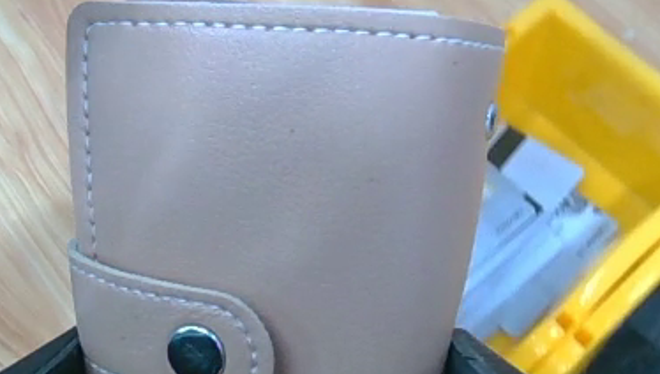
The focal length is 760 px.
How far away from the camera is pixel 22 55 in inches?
18.13

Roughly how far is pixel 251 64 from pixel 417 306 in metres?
0.044

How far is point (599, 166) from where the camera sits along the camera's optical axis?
41.9cm

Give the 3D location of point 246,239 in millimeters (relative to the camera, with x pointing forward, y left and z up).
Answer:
(112, 12, -8)

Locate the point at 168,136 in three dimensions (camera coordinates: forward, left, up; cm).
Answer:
(11.2, 2.4, 0.7)

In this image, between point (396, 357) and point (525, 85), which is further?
point (525, 85)

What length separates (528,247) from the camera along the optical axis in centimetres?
38.9

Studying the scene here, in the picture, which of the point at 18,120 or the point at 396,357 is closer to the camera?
the point at 396,357

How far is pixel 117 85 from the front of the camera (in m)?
0.115

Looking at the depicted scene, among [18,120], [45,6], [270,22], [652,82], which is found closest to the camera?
[270,22]

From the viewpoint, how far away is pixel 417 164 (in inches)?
4.48

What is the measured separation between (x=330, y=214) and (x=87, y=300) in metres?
0.044

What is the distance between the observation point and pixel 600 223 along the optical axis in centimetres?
40.0

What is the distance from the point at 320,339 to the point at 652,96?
0.292m

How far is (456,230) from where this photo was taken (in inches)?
4.81

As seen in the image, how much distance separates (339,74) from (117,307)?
0.164 ft

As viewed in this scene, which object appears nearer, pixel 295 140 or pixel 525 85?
pixel 295 140

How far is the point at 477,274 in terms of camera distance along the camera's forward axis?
0.382 meters

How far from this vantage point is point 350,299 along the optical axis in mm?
113

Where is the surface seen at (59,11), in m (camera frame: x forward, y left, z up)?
(0.475, 0.169, 0.108)

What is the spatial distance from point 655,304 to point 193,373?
1.069ft

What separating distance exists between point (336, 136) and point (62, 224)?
13.27 inches

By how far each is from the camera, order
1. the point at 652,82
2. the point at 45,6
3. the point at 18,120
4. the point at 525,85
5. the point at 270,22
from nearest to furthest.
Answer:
the point at 270,22
the point at 652,82
the point at 525,85
the point at 18,120
the point at 45,6
